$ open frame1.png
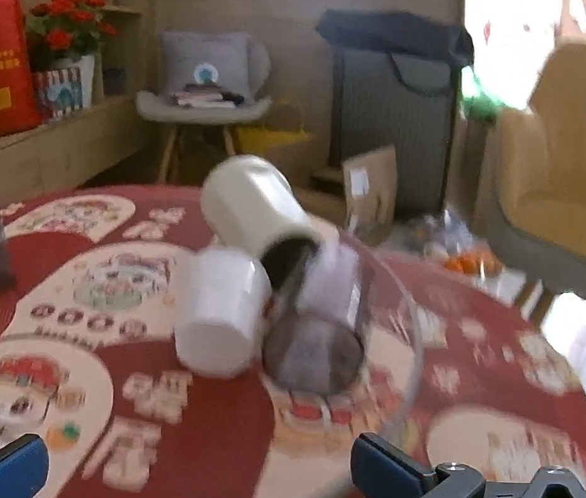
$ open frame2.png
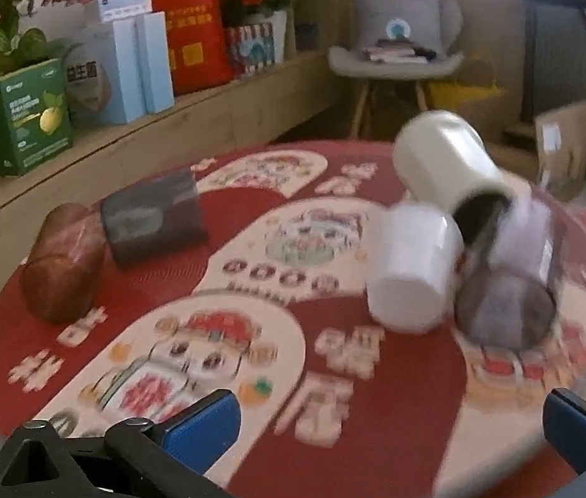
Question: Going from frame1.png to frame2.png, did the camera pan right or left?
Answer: Left

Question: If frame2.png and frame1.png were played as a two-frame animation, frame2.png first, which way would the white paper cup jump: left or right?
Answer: Left

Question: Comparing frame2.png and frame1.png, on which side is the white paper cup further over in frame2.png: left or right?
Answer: Right

